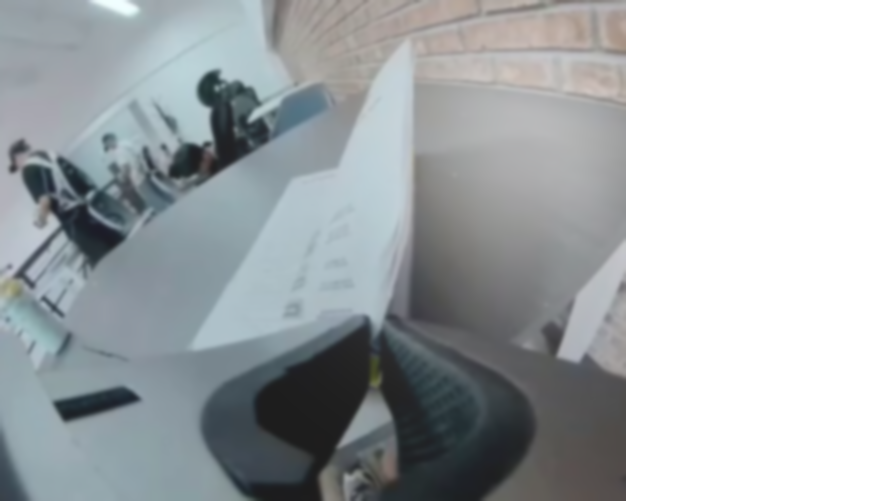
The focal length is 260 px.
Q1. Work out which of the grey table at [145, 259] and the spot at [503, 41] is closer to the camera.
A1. The spot at [503, 41] is the nearer one.

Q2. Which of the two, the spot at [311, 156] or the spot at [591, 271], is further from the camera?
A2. The spot at [311, 156], I'd say.

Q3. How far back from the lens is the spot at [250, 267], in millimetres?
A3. The spot at [250, 267] sits about 289 mm away.

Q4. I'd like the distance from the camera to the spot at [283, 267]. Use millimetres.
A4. I'd say 256 mm.

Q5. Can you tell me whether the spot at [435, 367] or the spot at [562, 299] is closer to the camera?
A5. The spot at [435, 367] is nearer the lens.

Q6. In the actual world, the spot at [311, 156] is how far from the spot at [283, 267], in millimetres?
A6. About 280 mm apart.

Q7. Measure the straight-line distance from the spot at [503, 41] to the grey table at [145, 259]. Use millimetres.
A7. Around 748 mm.

